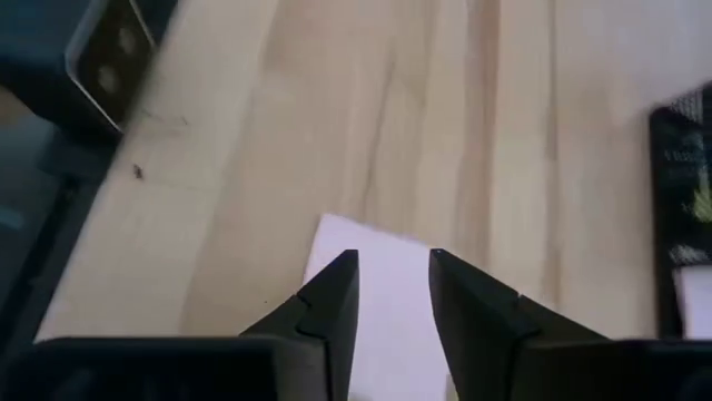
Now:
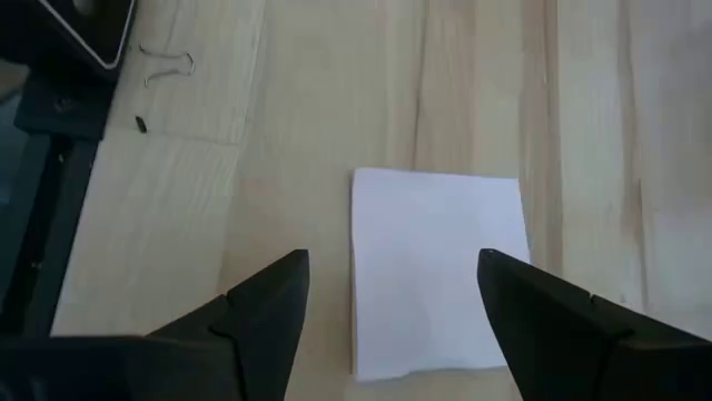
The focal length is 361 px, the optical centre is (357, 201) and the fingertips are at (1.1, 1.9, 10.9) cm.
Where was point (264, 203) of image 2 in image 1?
[232, 245]
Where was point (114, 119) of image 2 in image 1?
[115, 166]
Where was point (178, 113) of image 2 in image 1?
[169, 164]
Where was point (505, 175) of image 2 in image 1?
[440, 238]
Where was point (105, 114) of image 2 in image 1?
[108, 161]
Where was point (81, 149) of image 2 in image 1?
[85, 190]
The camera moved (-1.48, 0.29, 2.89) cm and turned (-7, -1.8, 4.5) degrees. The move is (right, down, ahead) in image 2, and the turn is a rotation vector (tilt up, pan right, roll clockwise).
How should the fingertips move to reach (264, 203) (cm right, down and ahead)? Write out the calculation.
In image 1: (232, 245)
Lens distortion: small
With the camera's turn undone = (232, 245) rotated by (7, 1.8, -4.5) degrees = (248, 210)
Parallax in x = 248 - 264 = -16 px
Pixels from centre = 248 - 357 = -109 px
Depth = (focal length * move right - pixels from centre * move ahead) / parallax = (361 * (-1.48) - (-109) * 2.89) / (-16) = (-534.28 - (-315.01)) / (-16) = -219.27 / (-16) = 13.7 cm
Right of the camera = (x - centre x) * depth / focal length = (264 - 357) * 13.7 / 361 = -3.5 cm
Down from the camera = (y - centre y) * depth / focal length = (203 - 201) * 13.7 / 361 = 0.1 cm
From the fingertips = (right, down, depth) - fingertips = (-3.5, 0.1, 13.7) - (1.1, 1.9, 10.9) = (-4.6, -1.8, 2.8) cm
Between the fingers? no
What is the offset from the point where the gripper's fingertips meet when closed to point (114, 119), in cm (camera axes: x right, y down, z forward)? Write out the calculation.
In image 1: (115, 166)
Lens distortion: small
With the camera's turn undone = (115, 166) rotated by (7, 1.8, -4.5) degrees = (124, 141)
Parallax in y = 141 - 119 = 22 px
Pixels from centre = 141 - 201 = -60 px
Depth = (focal length * move down - pixels from centre * move ahead) / parallax = (361 * 0.29 - (-60) * 2.89) / 22 = (104.69 - (-173.4)) / 22 = 278.09 / 22 = 12.6 cm
Right of the camera = (x - centre x) * depth / focal length = (114 - 357) * 12.6 / 361 = -8.5 cm
Down from the camera = (y - centre y) * depth / focal length = (119 - 201) * 12.6 / 361 = -2.9 cm
From the fingertips = (right, down, depth) - fingertips = (-8.5, -2.9, 12.6) - (1.1, 1.9, 10.9) = (-9.6, -4.8, 1.7) cm
Between the fingers? no
